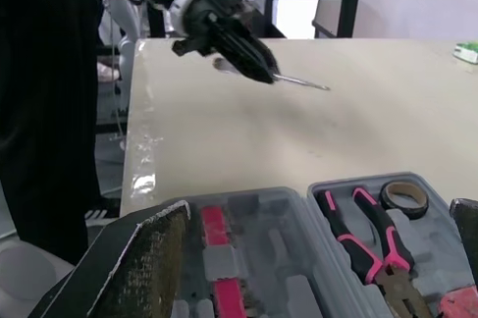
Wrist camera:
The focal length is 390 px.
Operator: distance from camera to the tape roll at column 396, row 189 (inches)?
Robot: 13.8 inches.
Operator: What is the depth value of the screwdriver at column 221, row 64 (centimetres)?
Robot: 42.2 centimetres.
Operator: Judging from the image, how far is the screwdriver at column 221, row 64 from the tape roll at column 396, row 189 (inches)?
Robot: 9.1 inches.
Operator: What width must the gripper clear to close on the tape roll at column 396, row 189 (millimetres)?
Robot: 43 millimetres.
